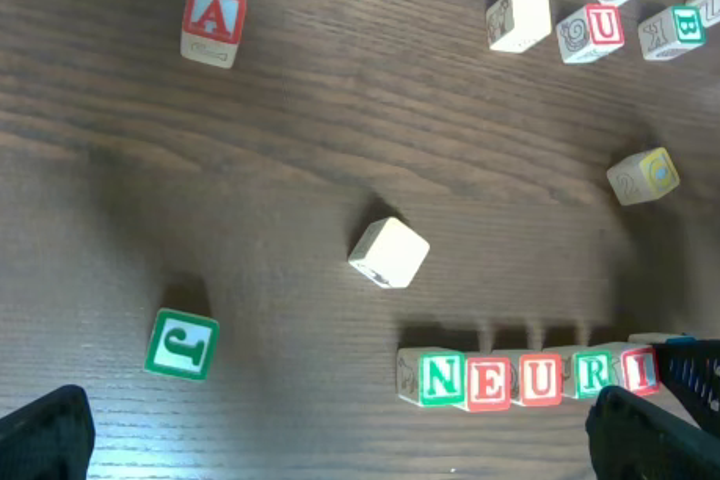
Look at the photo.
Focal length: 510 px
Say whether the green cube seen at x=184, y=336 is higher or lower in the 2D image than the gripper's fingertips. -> Higher.
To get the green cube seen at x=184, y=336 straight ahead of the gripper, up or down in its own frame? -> Down.
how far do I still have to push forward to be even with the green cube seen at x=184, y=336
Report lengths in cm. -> 13.1cm.
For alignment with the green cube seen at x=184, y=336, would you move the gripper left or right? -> Left.
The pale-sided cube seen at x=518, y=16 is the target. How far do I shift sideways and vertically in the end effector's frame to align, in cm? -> Right 12.0cm, then up 5.5cm.
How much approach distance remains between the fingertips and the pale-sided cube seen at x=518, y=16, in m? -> 0.293m.
